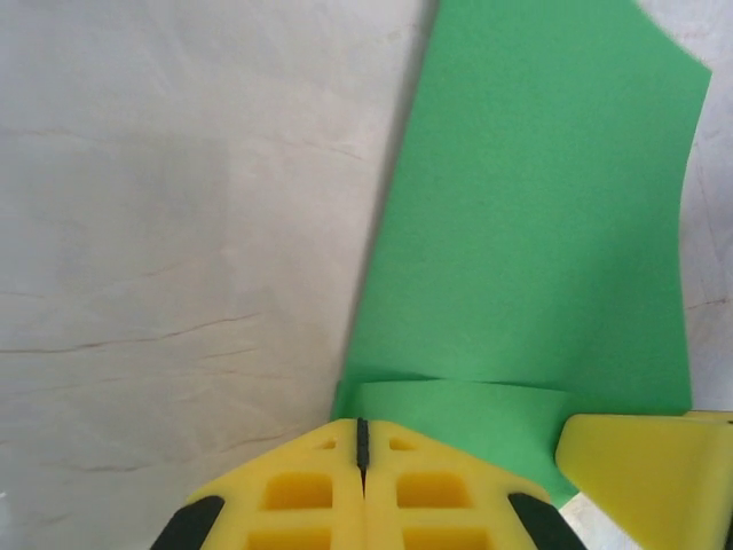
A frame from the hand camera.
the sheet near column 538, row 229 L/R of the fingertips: right
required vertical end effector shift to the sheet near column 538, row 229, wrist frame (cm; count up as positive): 3.3
